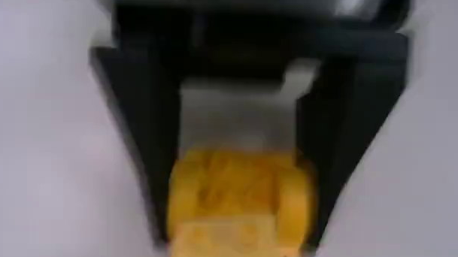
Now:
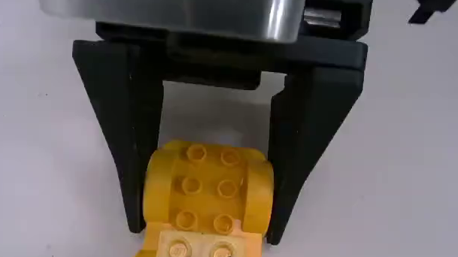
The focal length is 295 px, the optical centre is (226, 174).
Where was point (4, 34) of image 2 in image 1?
[16, 27]
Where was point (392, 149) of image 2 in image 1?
[422, 132]
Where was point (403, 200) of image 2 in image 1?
[437, 185]
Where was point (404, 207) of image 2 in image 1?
[439, 193]
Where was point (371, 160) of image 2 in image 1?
[399, 144]
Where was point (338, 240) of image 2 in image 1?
[367, 229]
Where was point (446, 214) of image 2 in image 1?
out of view
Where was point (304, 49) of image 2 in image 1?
moved
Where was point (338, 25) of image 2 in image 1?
moved
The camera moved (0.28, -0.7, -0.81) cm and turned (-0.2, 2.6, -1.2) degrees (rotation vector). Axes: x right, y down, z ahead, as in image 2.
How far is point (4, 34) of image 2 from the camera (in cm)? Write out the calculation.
Same point in image 1: (16, 27)
Lens distortion: small
Corrected for the turn = (16, 27) rotated by (0.2, -2.6, 1.2) degrees = (-2, 16)
Disparity in y = 16 - 34 = -18 px
Pixels from centre = 16 - 174 = -158 px
Depth = (focal length × move down - pixels from centre × move ahead) / disparity = (295 × (-0.7) - (-158) × (-0.81)) / (-18) = (-206.5 - 127.98) / (-18) = -334.48 / (-18) = 18.6 cm
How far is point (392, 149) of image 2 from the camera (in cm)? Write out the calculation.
Same point in image 1: (422, 132)
Lens distortion: small
Corrected for the turn = (422, 132) rotated by (0.2, -2.6, 1.2) degrees = (404, 136)
Disparity in y = 136 - 149 = -13 px
Pixels from centre = 136 - 174 = -38 px
Depth = (focal length × move down - pixels from centre × move ahead) / disparity = (295 × (-0.7) - (-38) × (-0.81)) / (-13) = (-206.5 - 30.78) / (-13) = -237.28 / (-13) = 18.3 cm
